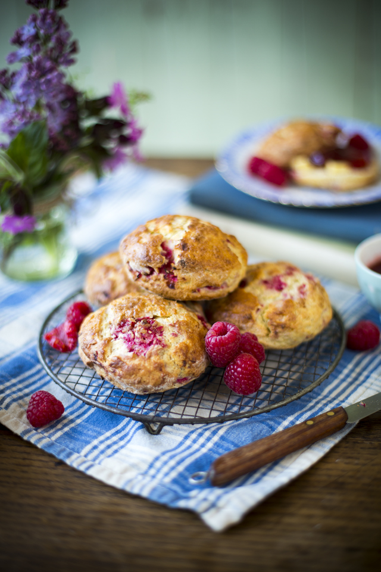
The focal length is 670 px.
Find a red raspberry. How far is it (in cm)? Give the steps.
Location: (222, 343)
Edge pixels: (217, 367), (226, 322)
Size in pixels = √((226 - 217)² + (367 - 322)²) = 46 px
Physical size ≈ 2.5 cm
Distance from the camera = focal length × physical size / size in pixels = 670 × 2.5 / 46 = 36.4 cm
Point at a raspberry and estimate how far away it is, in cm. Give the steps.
Location: (243, 375)
Edge pixels: (242, 394), (244, 353)
Size in pixels = √((244 - 242)² + (394 - 353)²) = 41 px
Physical size ≈ 2.2 cm
Distance from the camera = focal length × physical size / size in pixels = 670 × 2.2 / 41 = 36.0 cm
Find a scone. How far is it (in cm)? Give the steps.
Location: (144, 344)
Edge pixels: (79, 336), (205, 351)
Size in pixels = √((205 - 79)² + (351 - 336)²) = 127 px
Physical size ≈ 6.9 cm
Distance from the camera = focal length × physical size / size in pixels = 670 × 6.9 / 127 = 36.4 cm
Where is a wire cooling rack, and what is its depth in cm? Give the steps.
Location: (203, 389)
Edge pixels: (58, 382), (334, 368)
Size in pixels = √((334 - 58)² + (382 - 368)²) = 276 px
Physical size ≈ 15.8 cm
Distance from the camera = focal length × physical size / size in pixels = 670 × 15.8 / 276 = 38.4 cm
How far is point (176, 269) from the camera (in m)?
0.38
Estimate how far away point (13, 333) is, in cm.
45.3
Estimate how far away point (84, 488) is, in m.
0.34
